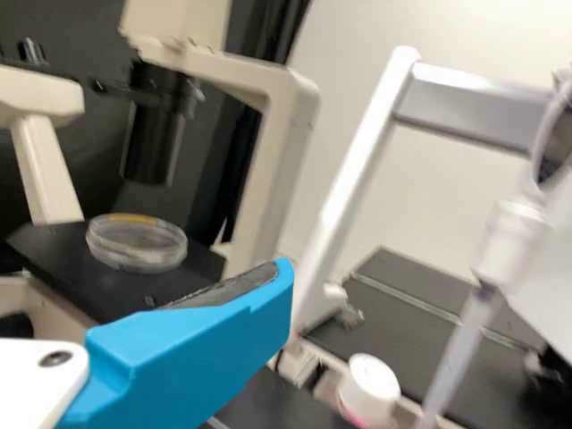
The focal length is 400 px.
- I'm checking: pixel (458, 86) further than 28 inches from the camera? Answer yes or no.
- no
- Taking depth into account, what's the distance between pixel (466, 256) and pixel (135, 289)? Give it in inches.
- 34.2 inches
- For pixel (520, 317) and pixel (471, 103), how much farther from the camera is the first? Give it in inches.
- 10.8 inches
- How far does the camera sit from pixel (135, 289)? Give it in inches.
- 13.9 inches
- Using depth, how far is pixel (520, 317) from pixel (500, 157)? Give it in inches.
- 18.9 inches
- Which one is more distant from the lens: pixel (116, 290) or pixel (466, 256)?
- pixel (466, 256)
